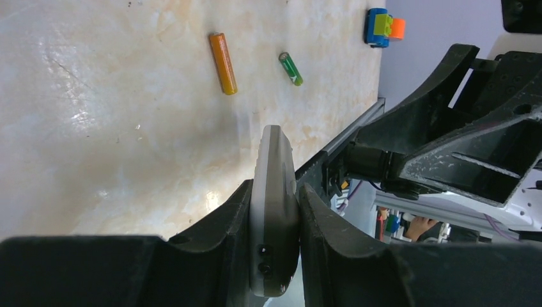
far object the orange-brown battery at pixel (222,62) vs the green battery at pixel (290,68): green battery
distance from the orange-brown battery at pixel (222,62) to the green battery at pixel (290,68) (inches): 4
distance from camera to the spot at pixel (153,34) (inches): 6
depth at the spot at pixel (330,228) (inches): 3
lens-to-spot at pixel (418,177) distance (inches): 7
